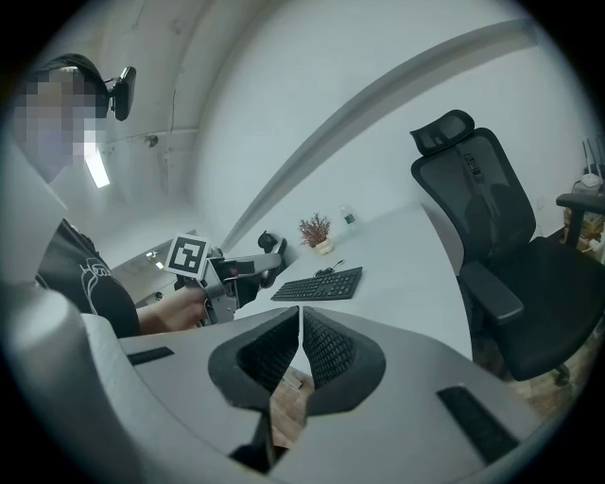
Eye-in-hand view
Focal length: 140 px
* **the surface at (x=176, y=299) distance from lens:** 18 centimetres.
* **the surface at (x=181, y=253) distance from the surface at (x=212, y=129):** 206 centimetres.
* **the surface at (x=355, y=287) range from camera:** 38 centimetres.
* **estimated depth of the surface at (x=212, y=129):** 135 centimetres.
